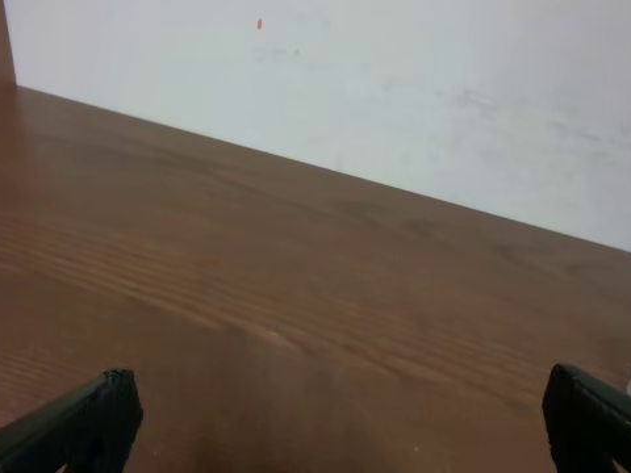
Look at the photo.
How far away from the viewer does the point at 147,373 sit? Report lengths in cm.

27.8cm

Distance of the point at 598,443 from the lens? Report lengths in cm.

7.5cm

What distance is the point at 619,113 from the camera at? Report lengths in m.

0.506m

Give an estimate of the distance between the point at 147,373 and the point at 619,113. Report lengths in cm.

58.4cm

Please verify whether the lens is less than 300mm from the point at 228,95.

no

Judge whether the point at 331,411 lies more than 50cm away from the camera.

no

